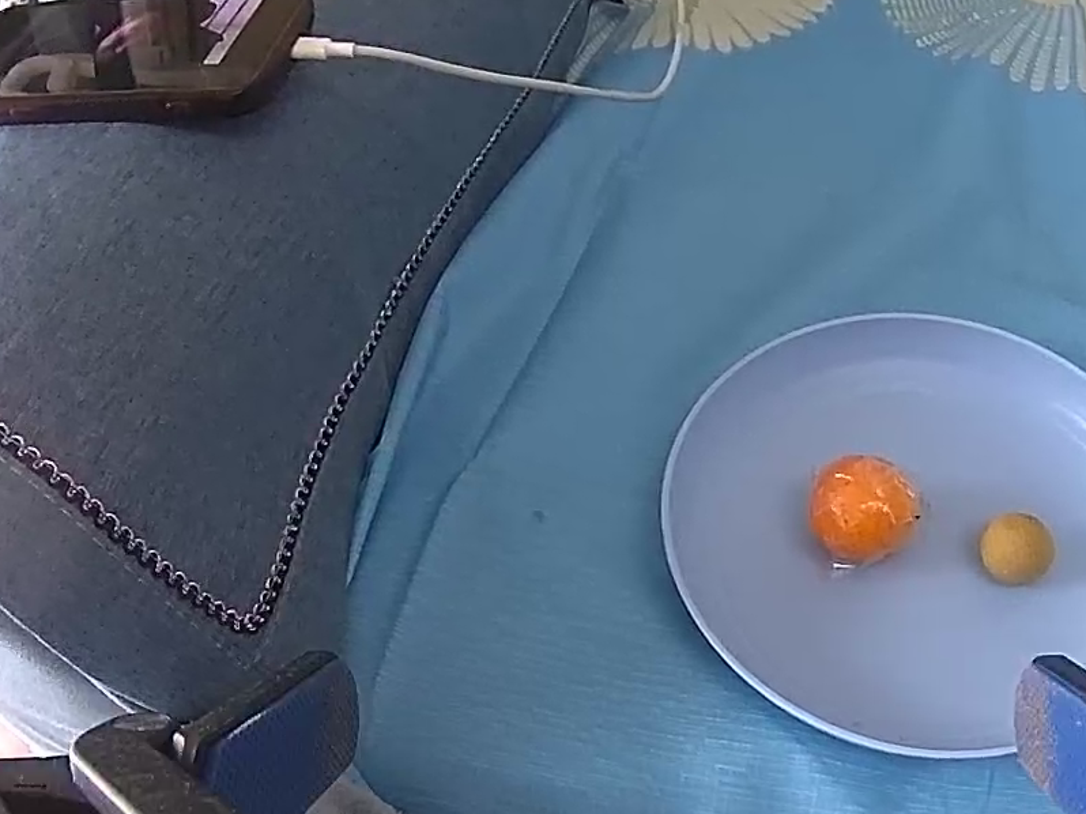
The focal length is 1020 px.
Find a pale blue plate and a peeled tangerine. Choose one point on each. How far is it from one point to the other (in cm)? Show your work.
Pale blue plate: at (907, 654), depth: about 34.2 cm
Peeled tangerine: at (860, 513), depth: about 34.9 cm
Gap in the image plane: about 5.2 cm
Depth gap = 34.9 - 34.2 = 0.7 cm
Straight-line distance = sqrt(gap in the image plane^2 + depth gap^2) = sqrt(5.2^2 + 0.7^2) = 5.2 cm
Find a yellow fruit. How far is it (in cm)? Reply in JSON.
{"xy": [1011, 543], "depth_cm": 35.1}
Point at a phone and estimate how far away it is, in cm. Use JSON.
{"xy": [112, 57], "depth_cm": 31.7}
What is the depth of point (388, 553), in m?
0.379
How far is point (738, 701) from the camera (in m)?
0.333
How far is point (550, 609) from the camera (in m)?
0.360
